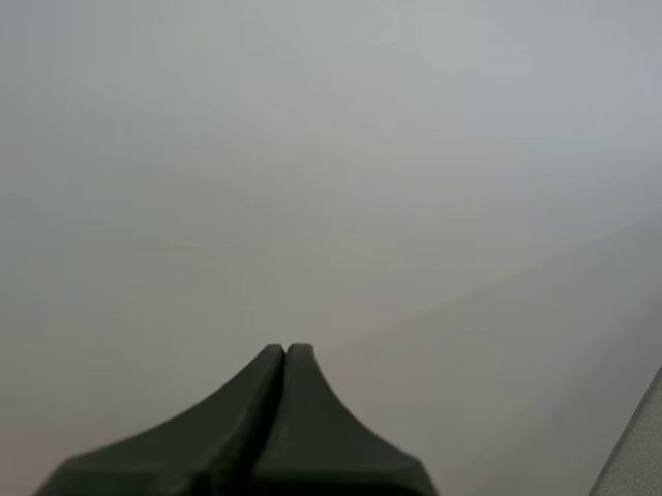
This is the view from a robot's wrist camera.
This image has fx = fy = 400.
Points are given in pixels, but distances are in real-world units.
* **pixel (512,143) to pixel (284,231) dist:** 23.9 cm.
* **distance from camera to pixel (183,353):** 47.1 cm.
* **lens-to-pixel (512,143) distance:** 38.2 cm.
